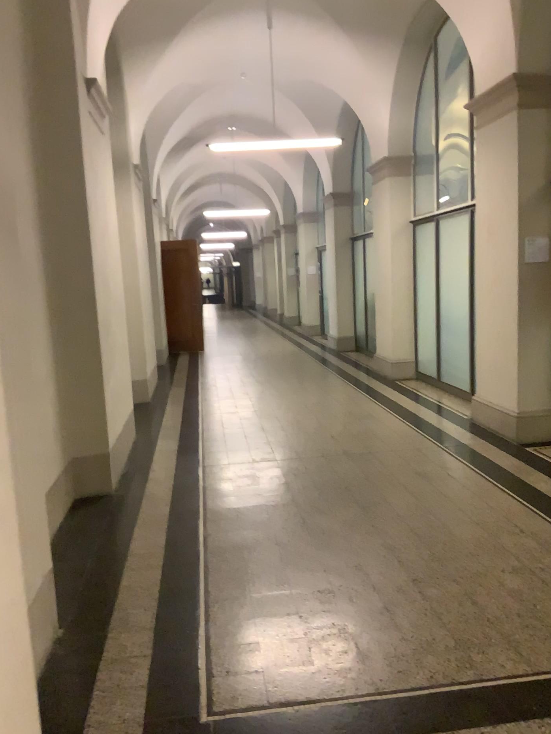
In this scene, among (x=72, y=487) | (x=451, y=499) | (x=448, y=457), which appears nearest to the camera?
(x=451, y=499)

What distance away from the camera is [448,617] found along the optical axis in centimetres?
273

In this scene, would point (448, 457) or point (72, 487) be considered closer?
point (72, 487)

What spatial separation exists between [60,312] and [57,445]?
932mm

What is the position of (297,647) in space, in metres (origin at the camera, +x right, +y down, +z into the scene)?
(0.09, 1.13, 2.58)

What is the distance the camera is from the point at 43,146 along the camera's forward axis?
423 cm

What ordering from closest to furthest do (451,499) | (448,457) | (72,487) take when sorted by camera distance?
(451,499) → (72,487) → (448,457)

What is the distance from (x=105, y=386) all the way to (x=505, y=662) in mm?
3286

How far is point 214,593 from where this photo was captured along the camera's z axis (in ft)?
9.90

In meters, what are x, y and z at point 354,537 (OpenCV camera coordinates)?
(0.44, 0.96, 3.58)

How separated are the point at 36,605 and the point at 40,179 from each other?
9.69 ft

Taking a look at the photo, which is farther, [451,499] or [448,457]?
[448,457]

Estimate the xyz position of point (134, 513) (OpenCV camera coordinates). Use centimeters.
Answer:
(-92, 96, 413)

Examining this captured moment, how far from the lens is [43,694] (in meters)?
2.31

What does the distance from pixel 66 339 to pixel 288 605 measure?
256cm

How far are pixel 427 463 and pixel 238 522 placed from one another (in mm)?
1690

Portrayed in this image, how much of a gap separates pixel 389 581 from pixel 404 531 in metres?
0.60

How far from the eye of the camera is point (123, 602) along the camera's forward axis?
2.98 m

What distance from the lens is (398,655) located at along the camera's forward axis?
8.15ft

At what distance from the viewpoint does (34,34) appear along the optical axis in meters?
4.15

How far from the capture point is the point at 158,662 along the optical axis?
8.25 ft

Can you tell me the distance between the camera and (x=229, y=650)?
2576mm
